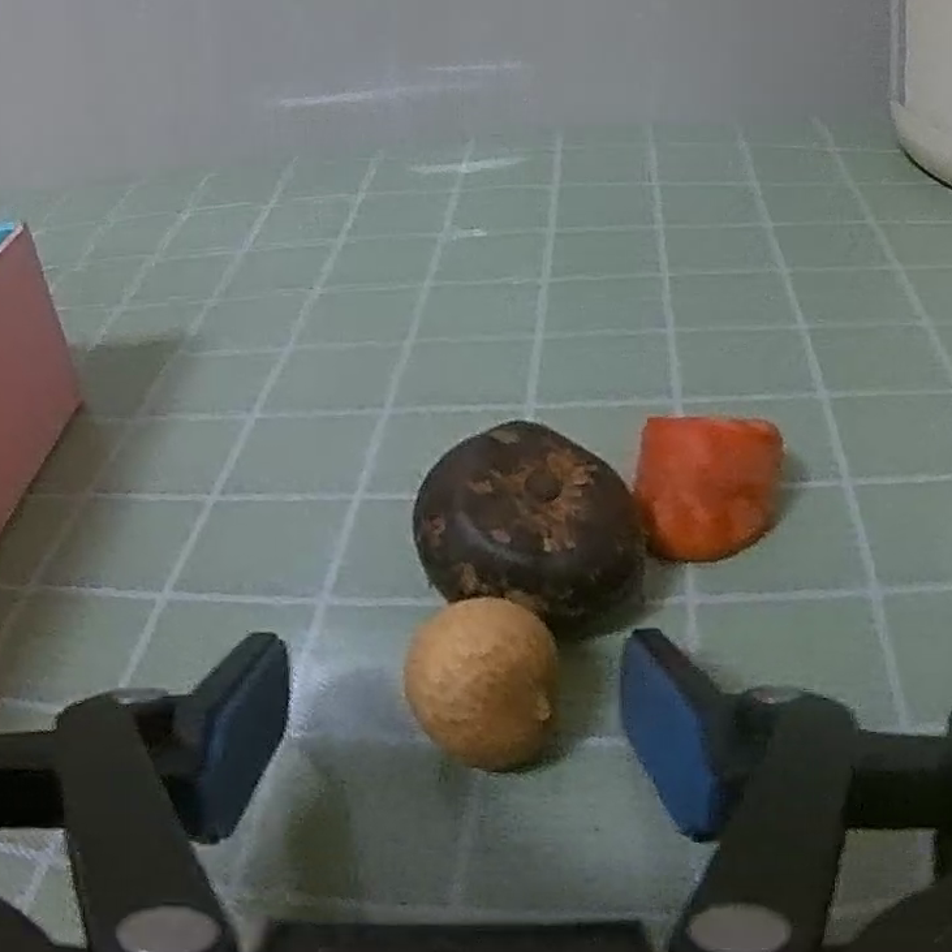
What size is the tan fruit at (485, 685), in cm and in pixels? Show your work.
True size ≈ 2.5 cm
Edges: (404, 685), (560, 685)
Size in pixels = 560 − 404 = 156 px
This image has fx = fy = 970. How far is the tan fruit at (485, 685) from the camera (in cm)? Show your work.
Distance from the camera = focal length × true size / size in pixels = 970 × 2.5 / 156 = 15.5 cm
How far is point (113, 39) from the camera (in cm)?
44.3
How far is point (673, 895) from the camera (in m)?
0.131
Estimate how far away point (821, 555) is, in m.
0.184
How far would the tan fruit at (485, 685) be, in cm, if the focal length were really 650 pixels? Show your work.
Distance from the camera = focal length × true size / size in pixels = 650 × 2.5 / 156 = 10.4 cm
